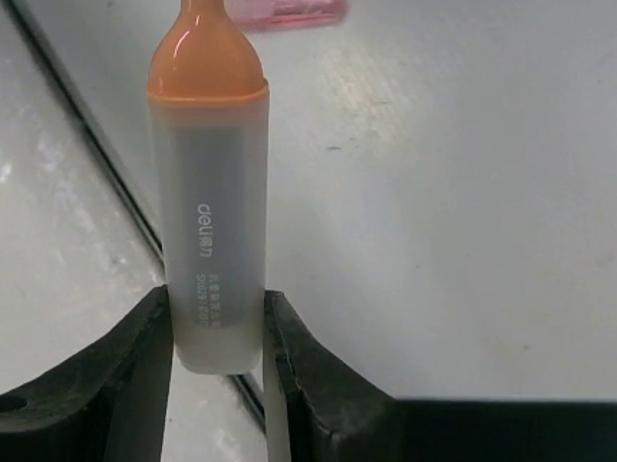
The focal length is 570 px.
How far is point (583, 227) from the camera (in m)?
0.28
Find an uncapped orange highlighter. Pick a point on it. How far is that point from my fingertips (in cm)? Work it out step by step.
Where the fingertips would meet: at (217, 302), depth ≈ 14.9 cm
Uncapped orange highlighter: at (210, 162), depth ≈ 10.9 cm
Ahead = object depth - fingertip depth = 10.9 - 14.9 = -4.0 cm
Right of the fingertips ≈ 0.0 cm
Down from the fingertips ≈ -3.2 cm
Distance = √(ahead² + right² + down²) = √((-4.0)² + 0.0² + (-3.2)²) = 5.1 cm
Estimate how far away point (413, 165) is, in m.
0.30
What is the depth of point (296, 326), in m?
0.11
